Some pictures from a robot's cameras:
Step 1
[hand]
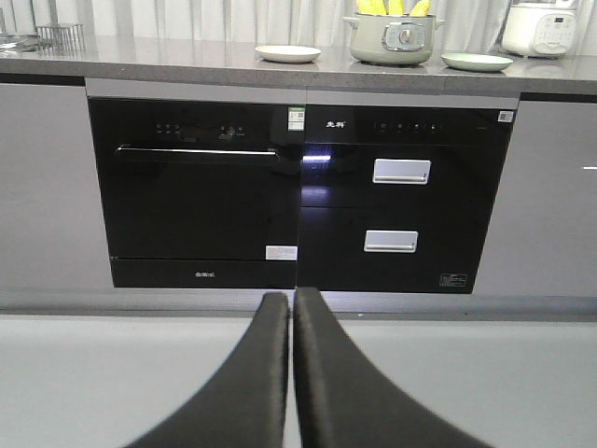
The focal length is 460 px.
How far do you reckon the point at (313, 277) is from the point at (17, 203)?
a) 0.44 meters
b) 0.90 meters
b
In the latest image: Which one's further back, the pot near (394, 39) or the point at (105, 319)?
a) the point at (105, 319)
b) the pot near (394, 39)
a
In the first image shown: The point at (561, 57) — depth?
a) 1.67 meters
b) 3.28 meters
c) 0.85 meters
a
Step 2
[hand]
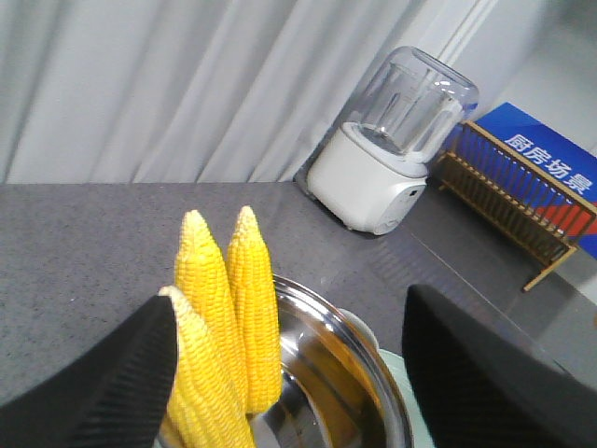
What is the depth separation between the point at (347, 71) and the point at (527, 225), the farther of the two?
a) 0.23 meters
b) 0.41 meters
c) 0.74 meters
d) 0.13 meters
b
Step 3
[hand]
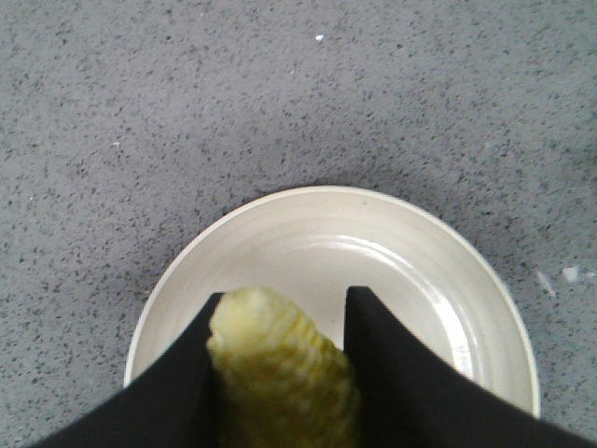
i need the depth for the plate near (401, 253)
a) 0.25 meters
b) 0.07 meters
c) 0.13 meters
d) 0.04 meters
a
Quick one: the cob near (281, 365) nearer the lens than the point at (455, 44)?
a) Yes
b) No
a
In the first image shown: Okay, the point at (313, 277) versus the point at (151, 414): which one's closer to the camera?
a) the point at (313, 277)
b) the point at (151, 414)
b
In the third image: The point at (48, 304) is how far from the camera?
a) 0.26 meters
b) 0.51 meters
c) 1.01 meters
a
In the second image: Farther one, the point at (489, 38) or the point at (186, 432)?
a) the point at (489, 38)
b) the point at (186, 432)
a
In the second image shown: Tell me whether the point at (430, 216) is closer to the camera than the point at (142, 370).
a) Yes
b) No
b
